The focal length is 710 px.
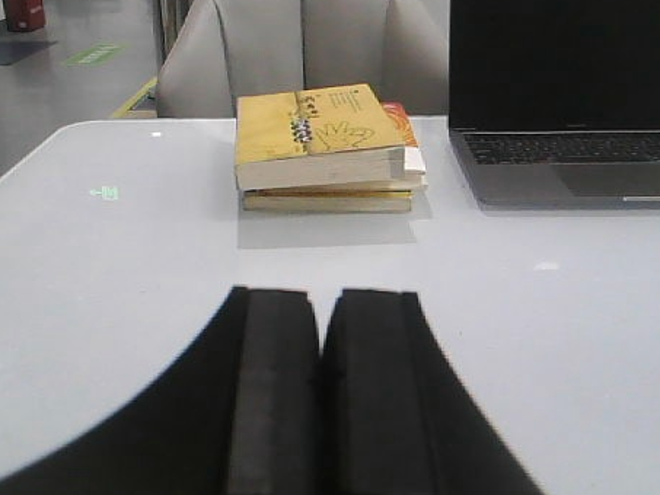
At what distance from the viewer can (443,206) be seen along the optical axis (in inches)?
26.15

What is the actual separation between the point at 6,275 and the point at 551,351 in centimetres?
40.6

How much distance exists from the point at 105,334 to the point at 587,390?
0.31m

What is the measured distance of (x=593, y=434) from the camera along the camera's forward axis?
1.287 ft

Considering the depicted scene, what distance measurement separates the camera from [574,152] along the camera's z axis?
30.23 inches

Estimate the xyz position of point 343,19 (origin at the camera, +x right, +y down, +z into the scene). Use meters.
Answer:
(0.023, -0.392, 1.201)

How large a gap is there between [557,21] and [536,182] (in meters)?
0.23

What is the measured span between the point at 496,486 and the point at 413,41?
1.16 metres

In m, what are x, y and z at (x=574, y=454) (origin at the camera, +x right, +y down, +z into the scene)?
(0.125, 0.105, 0.380)

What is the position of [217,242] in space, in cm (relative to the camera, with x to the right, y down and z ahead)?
(-9.5, -0.4, 60.7)

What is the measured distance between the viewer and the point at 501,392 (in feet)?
1.39

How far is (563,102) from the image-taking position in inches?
32.72

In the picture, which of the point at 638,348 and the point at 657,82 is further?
the point at 657,82

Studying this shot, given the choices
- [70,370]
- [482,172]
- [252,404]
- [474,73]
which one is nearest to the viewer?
[252,404]

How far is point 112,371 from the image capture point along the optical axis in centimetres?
44.9

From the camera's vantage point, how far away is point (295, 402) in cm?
8.9

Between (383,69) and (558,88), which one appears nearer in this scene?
(558,88)

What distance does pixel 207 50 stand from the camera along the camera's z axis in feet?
3.68

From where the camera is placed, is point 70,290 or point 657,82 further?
point 657,82

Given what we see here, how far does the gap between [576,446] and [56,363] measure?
1.016ft

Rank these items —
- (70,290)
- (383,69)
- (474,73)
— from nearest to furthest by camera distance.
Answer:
(70,290) < (474,73) < (383,69)

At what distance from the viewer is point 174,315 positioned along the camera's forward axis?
1.658 ft

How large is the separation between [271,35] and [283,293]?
112.7 centimetres
